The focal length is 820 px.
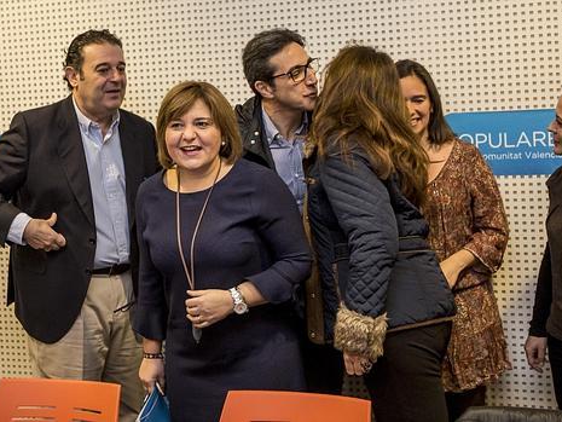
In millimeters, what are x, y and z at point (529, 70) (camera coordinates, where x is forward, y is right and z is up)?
(3575, 1093, 616)

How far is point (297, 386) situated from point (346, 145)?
2.74 feet

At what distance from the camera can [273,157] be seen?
319cm

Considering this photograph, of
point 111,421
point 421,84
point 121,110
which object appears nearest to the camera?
point 111,421

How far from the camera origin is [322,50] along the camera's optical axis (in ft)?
12.8

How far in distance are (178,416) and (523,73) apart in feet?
6.83

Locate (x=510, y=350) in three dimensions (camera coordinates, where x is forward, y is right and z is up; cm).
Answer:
(374, 105, -64)

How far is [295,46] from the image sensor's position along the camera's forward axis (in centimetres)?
322

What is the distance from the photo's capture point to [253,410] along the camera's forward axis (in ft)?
7.53

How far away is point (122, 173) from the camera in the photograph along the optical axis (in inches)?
142

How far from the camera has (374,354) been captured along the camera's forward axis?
2.47 metres

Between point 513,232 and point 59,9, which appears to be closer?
point 513,232

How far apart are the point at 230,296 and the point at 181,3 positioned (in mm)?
2013

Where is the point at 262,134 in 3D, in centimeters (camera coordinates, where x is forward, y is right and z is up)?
(319, -7, 30)

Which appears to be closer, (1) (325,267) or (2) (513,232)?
(1) (325,267)

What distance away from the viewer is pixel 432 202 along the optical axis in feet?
10.1

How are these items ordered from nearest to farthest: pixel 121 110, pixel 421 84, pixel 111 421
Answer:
1. pixel 111 421
2. pixel 421 84
3. pixel 121 110

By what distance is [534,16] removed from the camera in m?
3.55

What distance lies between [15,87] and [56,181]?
1224 mm

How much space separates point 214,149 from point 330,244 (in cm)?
50

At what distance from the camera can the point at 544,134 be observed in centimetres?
357

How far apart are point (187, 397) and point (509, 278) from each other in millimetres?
1684

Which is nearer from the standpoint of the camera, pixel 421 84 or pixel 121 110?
pixel 421 84
